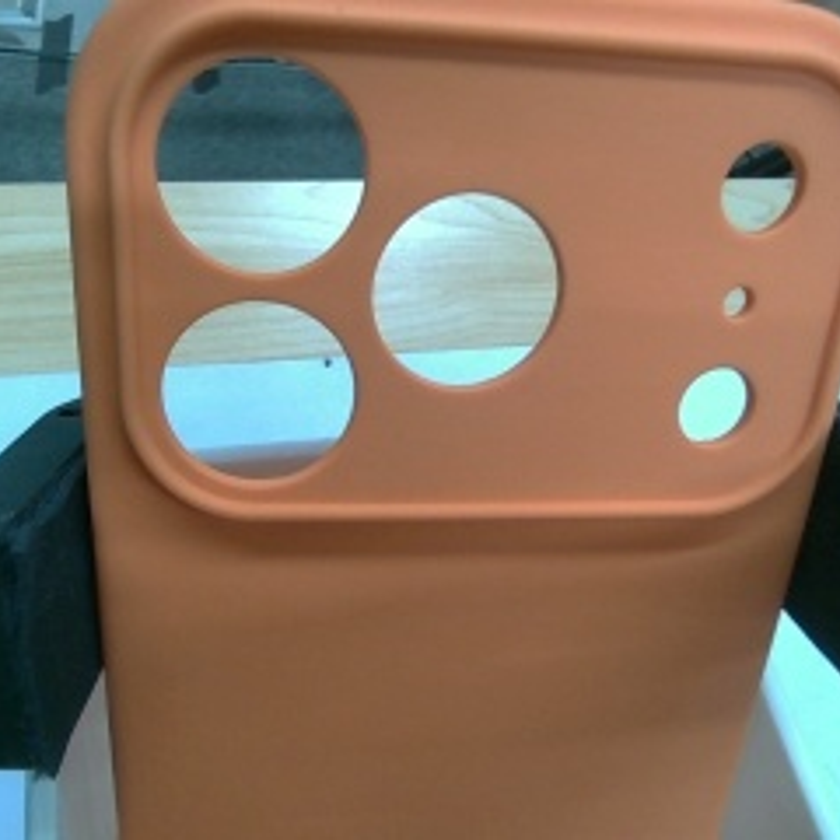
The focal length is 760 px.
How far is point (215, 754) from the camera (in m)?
0.09
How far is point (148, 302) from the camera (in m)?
0.07
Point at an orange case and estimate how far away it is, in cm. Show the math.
Position in the image: (435, 628)
Endpoints: (85, 420), (827, 420)
Apparent size = 827 - 85 = 742 px
Real size ≈ 7.5 cm
Depth = focal length * real size / apparent size = 760 * 7.5 / 742 = 7.7 cm
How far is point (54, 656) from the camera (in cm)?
7.2
